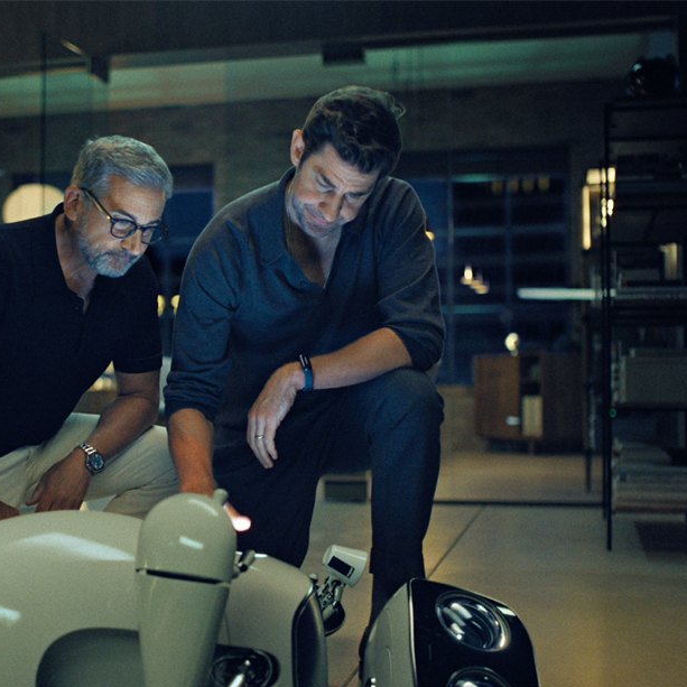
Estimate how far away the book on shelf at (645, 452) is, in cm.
300.6
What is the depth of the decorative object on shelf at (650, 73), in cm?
306.4
